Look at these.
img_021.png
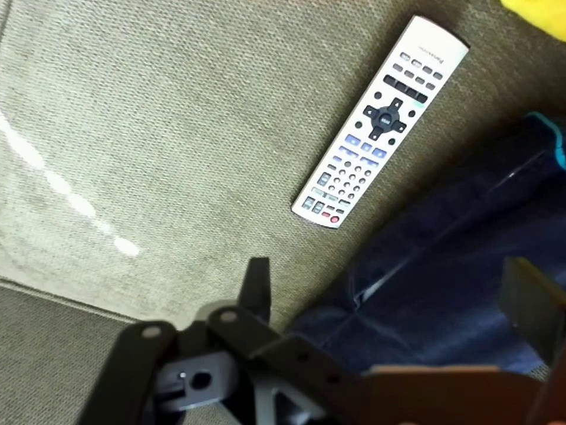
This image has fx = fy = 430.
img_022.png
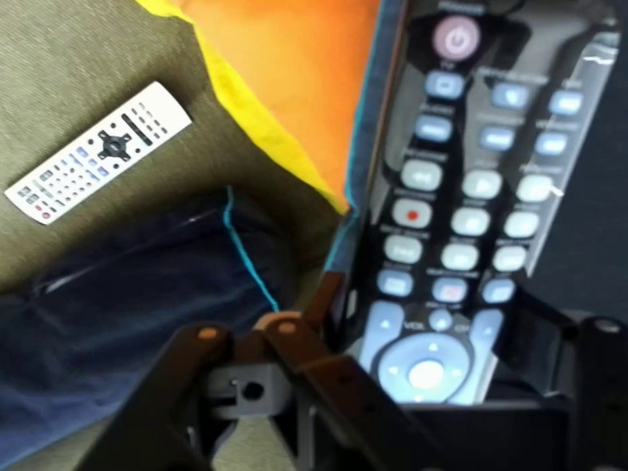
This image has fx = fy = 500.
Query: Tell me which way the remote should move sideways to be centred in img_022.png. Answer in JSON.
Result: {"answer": "right"}
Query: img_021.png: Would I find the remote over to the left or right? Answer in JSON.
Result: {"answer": "right"}
